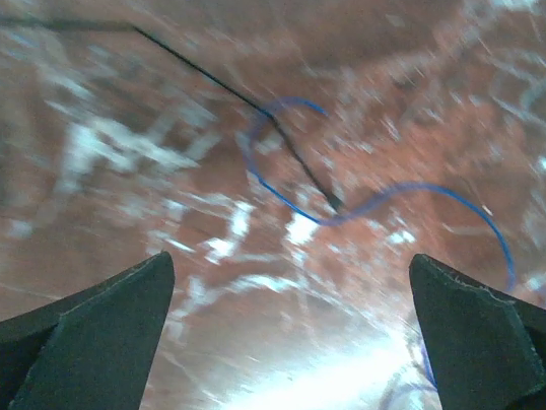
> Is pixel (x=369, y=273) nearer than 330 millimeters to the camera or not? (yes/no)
yes
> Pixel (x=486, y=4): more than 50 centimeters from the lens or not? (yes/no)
no
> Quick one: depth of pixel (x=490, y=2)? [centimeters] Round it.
25 centimeters
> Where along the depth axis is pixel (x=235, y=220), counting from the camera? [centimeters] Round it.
25 centimeters
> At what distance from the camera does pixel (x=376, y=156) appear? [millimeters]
250 millimeters
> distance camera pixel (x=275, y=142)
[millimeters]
246 millimeters
